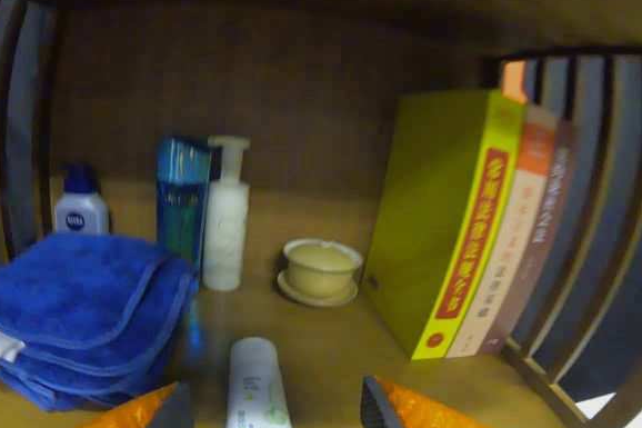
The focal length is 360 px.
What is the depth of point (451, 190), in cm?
28.5
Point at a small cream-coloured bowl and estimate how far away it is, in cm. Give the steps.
Pixel: (321, 269)
Edges: (289, 263), (352, 274)
Span in the image = √((352 − 289)² + (274 − 263)²) = 64 px
Physical span ≈ 6.9 cm
Depth = focal length × physical span / span in the image = 360 × 6.9 / 64 = 38.8 cm
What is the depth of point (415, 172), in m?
0.35
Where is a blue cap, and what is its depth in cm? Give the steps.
Pixel: (183, 156)
Edges: (157, 159), (211, 162)
Span in the image = √((211 − 157)² + (162 − 159)²) = 54 px
Physical span ≈ 5.4 cm
Depth = focal length × physical span / span in the image = 360 × 5.4 / 54 = 36.0 cm
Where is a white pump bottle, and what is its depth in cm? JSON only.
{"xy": [228, 200], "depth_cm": 38.4}
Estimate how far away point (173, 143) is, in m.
0.33
